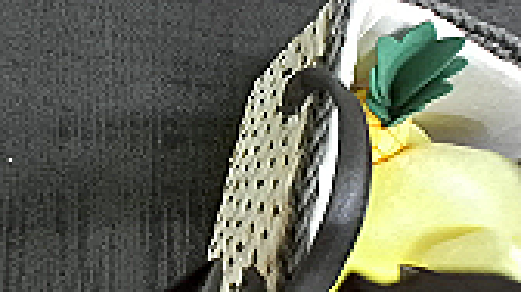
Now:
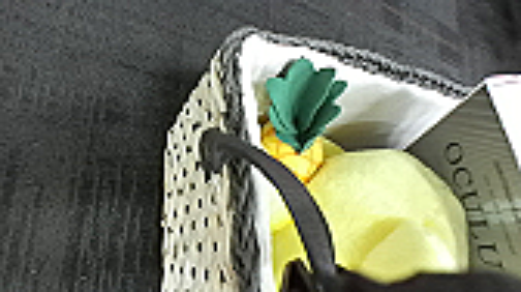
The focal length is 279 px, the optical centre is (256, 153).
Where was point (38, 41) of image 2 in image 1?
[89, 74]
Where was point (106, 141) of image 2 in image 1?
[169, 167]
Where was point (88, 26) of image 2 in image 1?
[133, 47]
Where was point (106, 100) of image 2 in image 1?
[163, 123]
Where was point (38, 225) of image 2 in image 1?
[115, 266]
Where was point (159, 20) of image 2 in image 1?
[204, 23]
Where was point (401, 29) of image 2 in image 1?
out of view
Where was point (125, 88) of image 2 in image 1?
[180, 106]
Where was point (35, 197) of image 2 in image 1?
[108, 237]
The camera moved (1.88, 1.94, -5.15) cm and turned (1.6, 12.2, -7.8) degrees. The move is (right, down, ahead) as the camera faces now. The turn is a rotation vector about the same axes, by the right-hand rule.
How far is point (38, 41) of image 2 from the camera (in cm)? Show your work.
Match in image 1: (89, 74)
Lens distortion: small
Without the rotation = (89, 74) rotated by (-1.6, -12.2, 7.8) degrees = (12, 40)
Disparity in x = 12 - 38 = -26 px
Pixels from centre = 12 - 256 = -244 px
Depth = (focal length × move right - pixels from centre × move ahead) / disparity = (279 × 1.88 - (-244) × (-5.15)) / (-26) = (524.52 - 1256.6) / (-26) = -732.08 / (-26) = 28.2 cm
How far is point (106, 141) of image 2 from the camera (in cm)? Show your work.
Match in image 1: (169, 167)
Lens distortion: small
Without the rotation = (169, 167) rotated by (-1.6, -12.2, 7.8) degrees = (96, 159)
Disparity in y = 159 - 141 = 18 px
Pixels from centre = 159 - 153 = 6 px
Depth = (focal length × move down - pixels from centre × move ahead) / disparity = (279 × 1.94 - 6 × (-5.15)) / 18 = (541.26 - (-30.9)) / 18 = 572.16 / 18 = 31.8 cm
